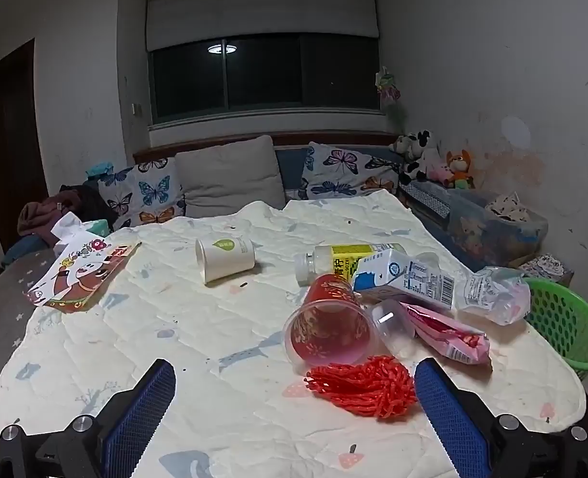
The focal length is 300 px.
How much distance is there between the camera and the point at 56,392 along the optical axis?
235 millimetres

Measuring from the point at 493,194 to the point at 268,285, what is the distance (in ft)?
4.418

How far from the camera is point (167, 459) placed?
185mm

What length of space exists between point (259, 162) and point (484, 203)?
48.73 inches

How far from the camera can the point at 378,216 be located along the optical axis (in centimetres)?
69.5

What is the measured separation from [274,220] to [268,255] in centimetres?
17.2

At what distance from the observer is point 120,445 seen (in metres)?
0.057

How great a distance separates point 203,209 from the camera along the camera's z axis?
169.1 cm

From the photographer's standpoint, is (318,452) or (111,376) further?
(111,376)

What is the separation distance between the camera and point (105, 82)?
5.081 feet

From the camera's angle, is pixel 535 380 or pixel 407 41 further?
pixel 407 41

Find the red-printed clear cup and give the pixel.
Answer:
(331,331)

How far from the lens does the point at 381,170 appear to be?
1.764 m

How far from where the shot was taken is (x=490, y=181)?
50.54 inches

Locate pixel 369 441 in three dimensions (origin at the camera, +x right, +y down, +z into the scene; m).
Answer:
(0.065, 0.169, 0.203)

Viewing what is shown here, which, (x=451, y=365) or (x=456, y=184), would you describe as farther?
(x=456, y=184)

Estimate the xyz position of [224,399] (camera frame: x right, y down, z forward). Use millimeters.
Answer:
(-69, 155, 253)

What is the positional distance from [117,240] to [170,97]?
7.198 feet

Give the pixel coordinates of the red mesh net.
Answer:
(363, 386)
